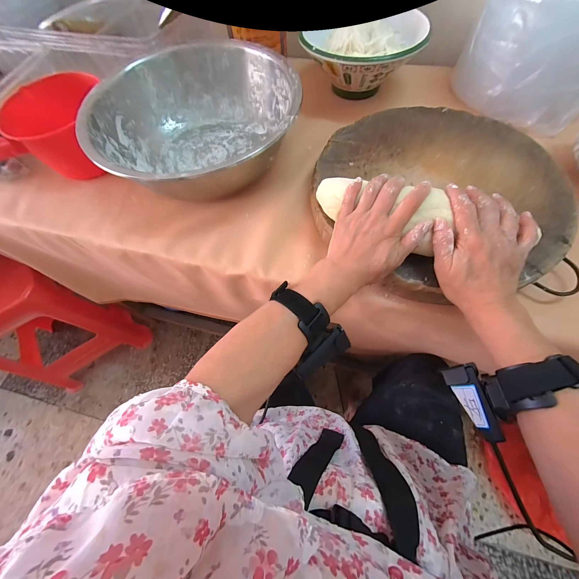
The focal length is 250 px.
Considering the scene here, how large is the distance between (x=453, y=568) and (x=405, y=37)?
2.545 feet

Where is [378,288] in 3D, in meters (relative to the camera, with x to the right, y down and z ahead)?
(0.123, -0.001, 0.349)

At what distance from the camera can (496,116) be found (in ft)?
1.51

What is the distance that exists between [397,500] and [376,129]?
0.51 meters

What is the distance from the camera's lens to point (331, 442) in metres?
0.33

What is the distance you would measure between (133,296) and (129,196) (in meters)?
0.34

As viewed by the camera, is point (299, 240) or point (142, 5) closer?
point (299, 240)

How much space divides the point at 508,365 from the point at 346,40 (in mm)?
580

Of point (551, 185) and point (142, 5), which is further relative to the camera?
point (142, 5)

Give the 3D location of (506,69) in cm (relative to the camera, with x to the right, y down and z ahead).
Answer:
(36.2, -36.7, 42.2)

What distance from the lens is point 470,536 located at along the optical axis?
13.58 inches

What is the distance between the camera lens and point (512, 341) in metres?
0.24

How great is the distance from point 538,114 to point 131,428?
0.71 metres

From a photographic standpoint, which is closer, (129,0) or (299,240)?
(299,240)

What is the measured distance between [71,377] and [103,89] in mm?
1032

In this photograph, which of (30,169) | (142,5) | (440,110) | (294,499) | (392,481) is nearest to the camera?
(294,499)

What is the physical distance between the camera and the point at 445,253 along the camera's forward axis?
27.9 centimetres

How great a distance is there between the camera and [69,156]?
1.478 feet

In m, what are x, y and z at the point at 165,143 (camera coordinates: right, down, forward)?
(-0.251, -0.295, 0.511)

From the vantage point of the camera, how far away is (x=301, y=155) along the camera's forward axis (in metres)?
0.47

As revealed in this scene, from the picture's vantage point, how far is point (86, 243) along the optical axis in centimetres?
43.7

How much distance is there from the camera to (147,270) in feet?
1.62

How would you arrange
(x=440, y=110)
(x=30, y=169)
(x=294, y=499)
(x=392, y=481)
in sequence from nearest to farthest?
(x=294, y=499) < (x=392, y=481) < (x=440, y=110) < (x=30, y=169)
